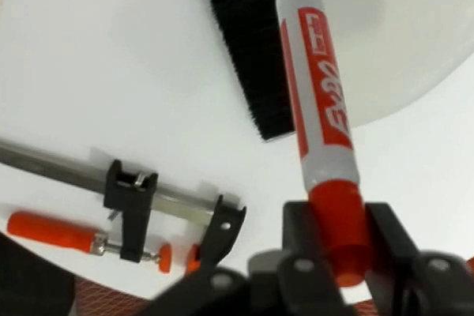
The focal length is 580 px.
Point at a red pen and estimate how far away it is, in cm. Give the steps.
Position in the image: (315, 99)
Opposite edges: (297, 138), (349, 128)
Span in pixels = sqrt((349 - 297)**2 + (138 - 128)**2) = 53 px
Physical span ~ 1.6 cm
Distance from the camera = focal length * physical span / span in pixels = 580 * 1.6 / 53 = 17.5 cm
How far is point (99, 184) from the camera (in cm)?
50.1
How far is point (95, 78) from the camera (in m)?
0.450
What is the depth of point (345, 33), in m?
0.400
